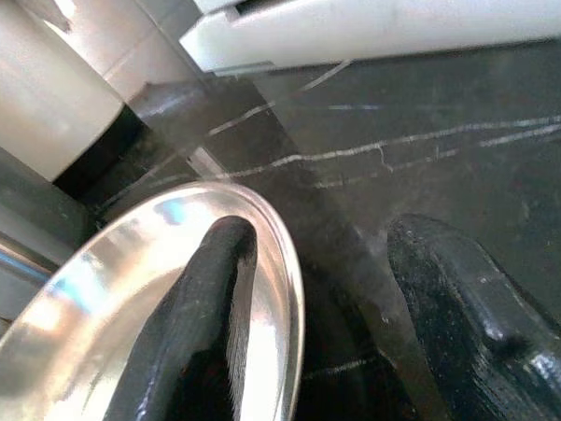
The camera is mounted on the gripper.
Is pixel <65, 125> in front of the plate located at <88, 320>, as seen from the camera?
no
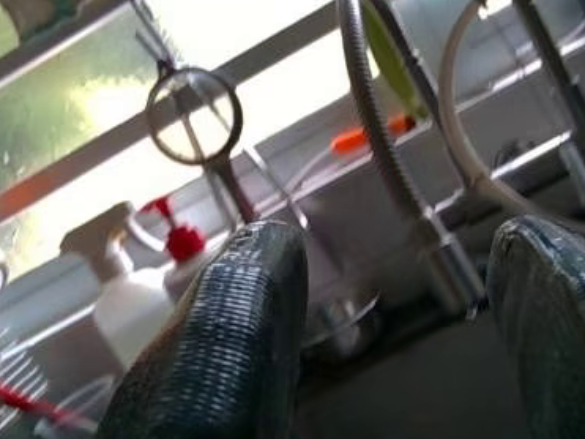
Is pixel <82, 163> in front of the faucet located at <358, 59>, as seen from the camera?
no
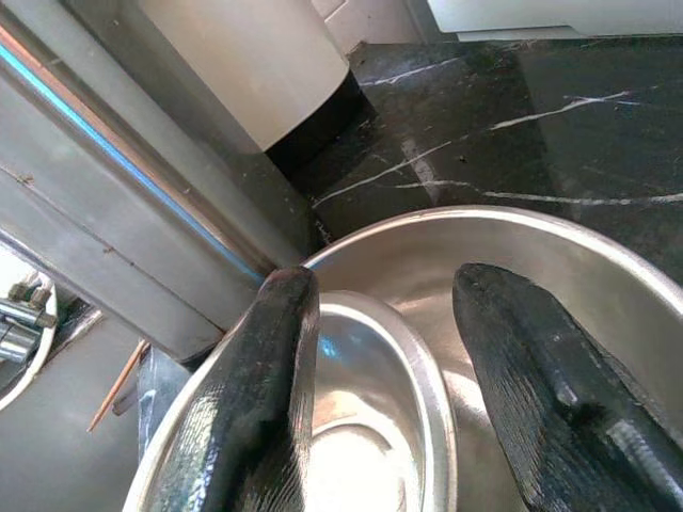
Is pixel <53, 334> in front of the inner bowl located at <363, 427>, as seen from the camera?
no
